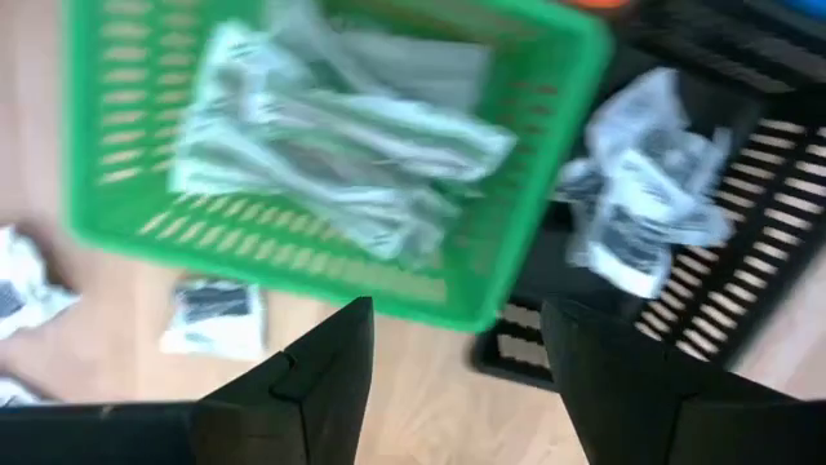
Should the TCP slide left or right to align with the green tray seen at <542, 39>?
Right.

From where this photo was taken, how far away is the green tray seen at <542, 39>? (in cm)
~13.4 centimeters.

